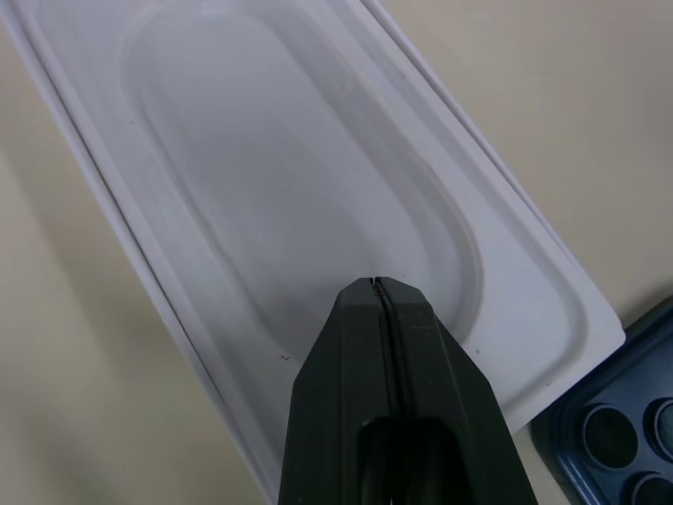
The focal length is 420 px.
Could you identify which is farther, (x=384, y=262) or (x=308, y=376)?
(x=384, y=262)

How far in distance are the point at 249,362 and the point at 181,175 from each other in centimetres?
5.3

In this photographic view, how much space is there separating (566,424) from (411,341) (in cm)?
7.1

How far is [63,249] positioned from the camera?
10.5 cm

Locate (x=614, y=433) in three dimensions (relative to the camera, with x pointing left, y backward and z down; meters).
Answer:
(-0.075, -0.110, 0.048)

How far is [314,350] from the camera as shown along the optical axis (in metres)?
0.069

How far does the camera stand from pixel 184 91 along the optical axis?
0.387 feet

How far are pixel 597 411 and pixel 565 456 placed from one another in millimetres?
15

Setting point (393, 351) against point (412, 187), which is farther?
point (412, 187)

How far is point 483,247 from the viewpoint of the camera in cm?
10.5

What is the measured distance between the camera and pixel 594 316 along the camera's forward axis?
0.102 metres

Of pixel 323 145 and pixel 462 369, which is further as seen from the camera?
pixel 323 145

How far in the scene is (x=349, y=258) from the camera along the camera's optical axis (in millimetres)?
108

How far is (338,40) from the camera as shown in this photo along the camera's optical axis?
121 mm

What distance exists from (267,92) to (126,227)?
5.5cm

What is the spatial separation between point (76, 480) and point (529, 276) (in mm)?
120

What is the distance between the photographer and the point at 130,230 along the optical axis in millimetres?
102

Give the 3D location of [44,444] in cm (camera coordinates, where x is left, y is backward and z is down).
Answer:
(7.1, -9.9, 4.6)

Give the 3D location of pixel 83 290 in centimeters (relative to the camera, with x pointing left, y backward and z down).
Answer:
(6.5, -10.5, 0.9)

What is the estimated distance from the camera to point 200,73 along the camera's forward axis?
0.120m

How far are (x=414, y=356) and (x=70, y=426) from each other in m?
0.088
